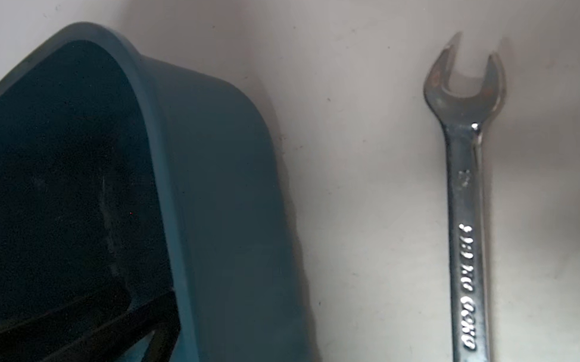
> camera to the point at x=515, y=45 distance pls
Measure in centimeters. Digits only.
11.8
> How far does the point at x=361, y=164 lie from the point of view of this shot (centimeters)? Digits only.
15.5
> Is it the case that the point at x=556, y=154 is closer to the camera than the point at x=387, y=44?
Yep.
